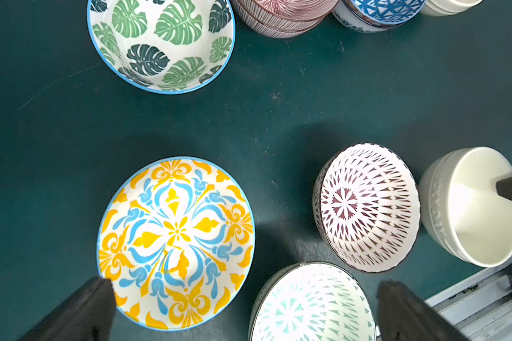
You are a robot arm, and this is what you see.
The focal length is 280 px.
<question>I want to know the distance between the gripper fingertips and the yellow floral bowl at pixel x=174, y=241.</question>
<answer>around 17.4 centimetres</answer>
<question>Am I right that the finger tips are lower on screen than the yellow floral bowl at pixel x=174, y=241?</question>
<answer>yes</answer>
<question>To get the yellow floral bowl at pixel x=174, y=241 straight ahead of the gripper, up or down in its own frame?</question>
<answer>down</answer>
